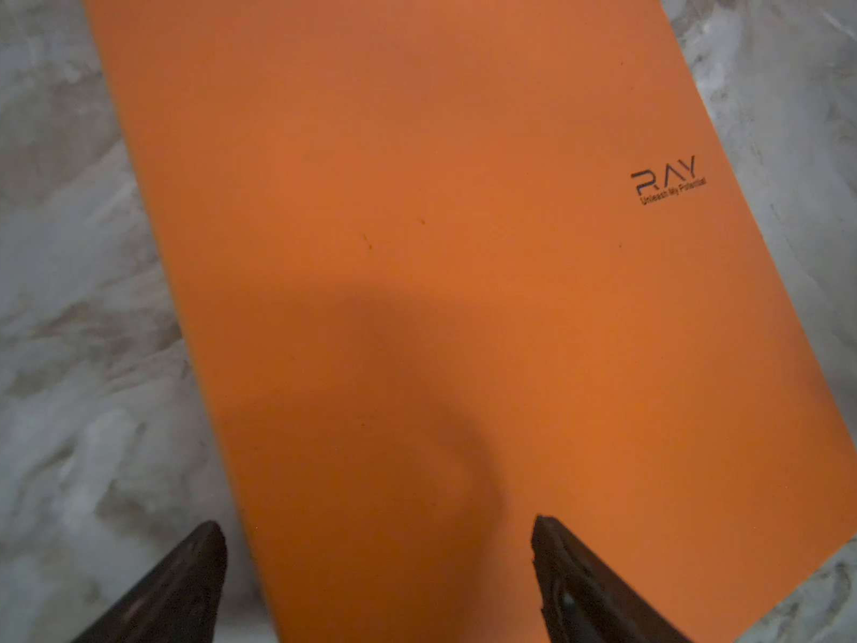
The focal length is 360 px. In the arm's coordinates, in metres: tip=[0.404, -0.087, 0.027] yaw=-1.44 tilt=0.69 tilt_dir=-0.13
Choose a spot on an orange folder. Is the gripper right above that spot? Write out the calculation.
Orange folder: pixel (491, 329)
Where the gripper would land: (370, 538)
Offset right in the image ≈ 0.040 m
Offset up in the image ≈ 0.056 m
Image right, in the arm's axes = (cos(yaw), sin(yaw)) = (cos(-1.44), sin(-1.44)) = (0.130, -0.991)
Image up, in the arm's axes = (-sin(yaw), cos(yaw)) = (0.991, 0.130)
Move = offset right × image right + offset up × image up = 0.040 × (0.130, -0.991) + 0.056 × (0.991, 0.130) = (0.061, -0.032) m
Goal = tip + move = (0.404, -0.087) + (0.061, -0.032) = (0.465, -0.119) m
Length of the move = √(0.061² + (-0.032)²) = 0.069 m
Lined up (within 0.02 m)? 0.069 ≥ 0.02, so no
